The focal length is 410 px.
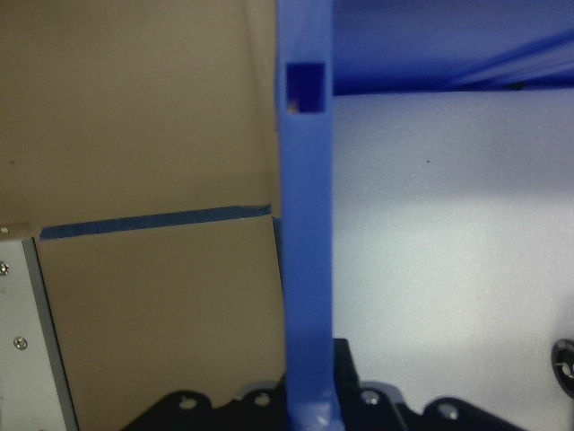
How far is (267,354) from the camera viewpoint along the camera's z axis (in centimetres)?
32.5

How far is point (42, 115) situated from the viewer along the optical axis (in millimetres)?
303

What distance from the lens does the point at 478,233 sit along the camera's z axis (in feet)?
0.960

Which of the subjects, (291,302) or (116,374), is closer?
(291,302)

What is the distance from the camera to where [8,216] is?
1.035ft

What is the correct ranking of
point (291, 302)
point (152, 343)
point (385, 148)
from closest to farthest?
point (291, 302)
point (385, 148)
point (152, 343)

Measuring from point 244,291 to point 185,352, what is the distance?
7.0cm

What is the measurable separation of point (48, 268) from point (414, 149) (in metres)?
0.288

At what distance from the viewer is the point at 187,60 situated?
29.4 cm

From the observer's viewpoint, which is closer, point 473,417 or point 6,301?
point 473,417

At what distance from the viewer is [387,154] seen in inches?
11.12

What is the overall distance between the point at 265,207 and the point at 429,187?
11.7 centimetres

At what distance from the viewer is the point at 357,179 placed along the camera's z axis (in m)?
0.284

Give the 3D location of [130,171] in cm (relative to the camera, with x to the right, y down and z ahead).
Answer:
(-11.9, -3.2, 30.7)

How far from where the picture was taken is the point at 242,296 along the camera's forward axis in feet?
1.045

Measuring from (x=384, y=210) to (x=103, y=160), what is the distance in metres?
0.208

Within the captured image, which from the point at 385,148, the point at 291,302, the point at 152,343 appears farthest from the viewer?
the point at 152,343

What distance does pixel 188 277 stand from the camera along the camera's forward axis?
0.317m

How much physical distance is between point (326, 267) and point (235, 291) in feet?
0.761

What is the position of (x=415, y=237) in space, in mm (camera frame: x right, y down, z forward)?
(88, 16, 292)

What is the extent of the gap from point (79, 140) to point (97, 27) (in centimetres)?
8.1

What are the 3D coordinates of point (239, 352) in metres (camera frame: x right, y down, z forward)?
(-0.041, 0.108, 0.326)

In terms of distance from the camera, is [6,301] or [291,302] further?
[6,301]
